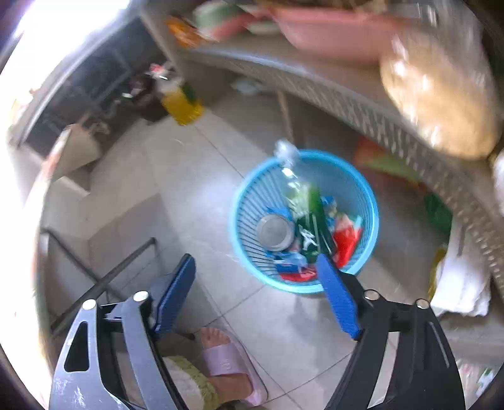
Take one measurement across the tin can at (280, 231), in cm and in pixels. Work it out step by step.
Physical size: about 6.3 cm
Edges: (256, 233), (294, 231)
Apparent size = sqrt((294 - 256)^2 + (233 - 231)^2) = 38 px
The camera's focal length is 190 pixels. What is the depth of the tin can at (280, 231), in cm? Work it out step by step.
Depth = focal length * physical size / apparent size = 190 * 6.3 / 38 = 31.5 cm
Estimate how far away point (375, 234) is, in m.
0.248
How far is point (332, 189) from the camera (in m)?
0.368
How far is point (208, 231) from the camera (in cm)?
56.5
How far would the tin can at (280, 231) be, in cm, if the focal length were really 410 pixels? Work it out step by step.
Depth = focal length * physical size / apparent size = 410 * 6.3 / 38 = 68.0 cm
